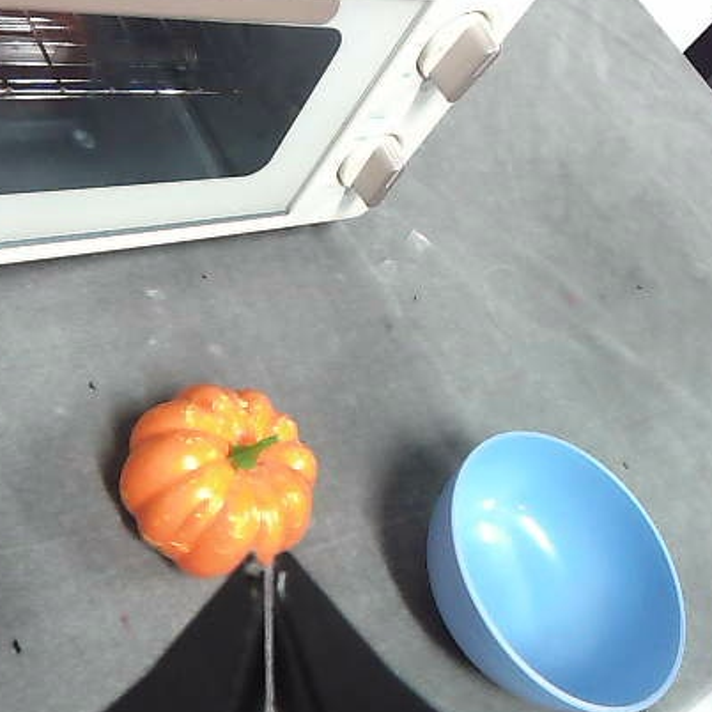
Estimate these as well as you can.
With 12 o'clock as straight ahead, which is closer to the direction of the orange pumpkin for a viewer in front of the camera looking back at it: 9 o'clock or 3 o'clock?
3 o'clock
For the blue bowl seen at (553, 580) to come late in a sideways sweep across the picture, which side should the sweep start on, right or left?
left
